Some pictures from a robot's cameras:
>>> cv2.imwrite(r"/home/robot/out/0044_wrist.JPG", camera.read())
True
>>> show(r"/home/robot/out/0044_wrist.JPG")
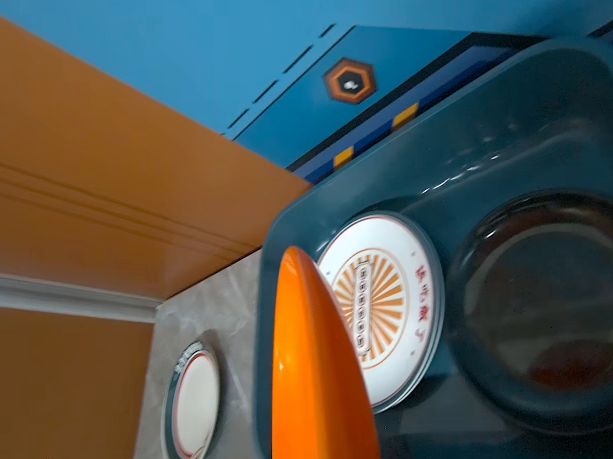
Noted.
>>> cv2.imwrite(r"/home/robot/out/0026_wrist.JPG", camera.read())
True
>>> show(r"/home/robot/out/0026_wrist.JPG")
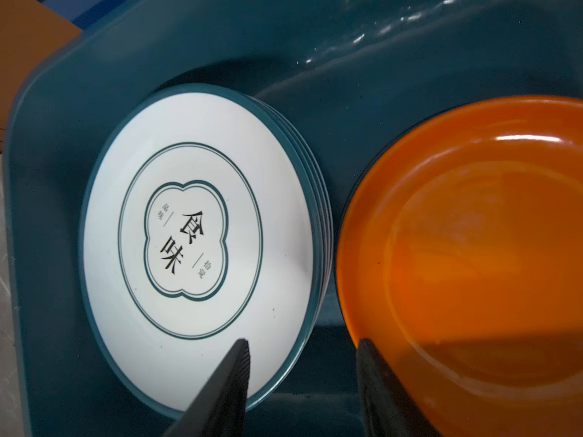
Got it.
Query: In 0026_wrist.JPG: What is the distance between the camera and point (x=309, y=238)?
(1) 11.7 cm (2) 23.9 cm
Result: 1
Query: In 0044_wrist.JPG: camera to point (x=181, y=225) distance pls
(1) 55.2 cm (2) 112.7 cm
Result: 1
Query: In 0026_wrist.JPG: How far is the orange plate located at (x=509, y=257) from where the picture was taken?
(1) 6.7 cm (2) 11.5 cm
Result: 2
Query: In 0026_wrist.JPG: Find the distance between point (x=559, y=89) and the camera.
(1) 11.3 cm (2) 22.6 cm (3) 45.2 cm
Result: 1
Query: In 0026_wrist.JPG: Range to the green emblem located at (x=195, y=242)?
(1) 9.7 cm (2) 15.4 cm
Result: 2
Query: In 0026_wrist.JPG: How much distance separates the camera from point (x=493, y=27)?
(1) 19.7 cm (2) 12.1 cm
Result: 2
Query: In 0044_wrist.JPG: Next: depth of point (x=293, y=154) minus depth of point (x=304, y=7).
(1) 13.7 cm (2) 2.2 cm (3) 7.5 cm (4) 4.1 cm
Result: 1
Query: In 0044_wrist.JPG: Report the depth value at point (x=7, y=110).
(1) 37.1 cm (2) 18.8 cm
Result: 1
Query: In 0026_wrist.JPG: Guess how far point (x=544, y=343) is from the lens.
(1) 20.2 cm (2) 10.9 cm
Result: 2
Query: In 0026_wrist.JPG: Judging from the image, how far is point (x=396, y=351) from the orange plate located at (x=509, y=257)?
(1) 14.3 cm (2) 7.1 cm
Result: 2
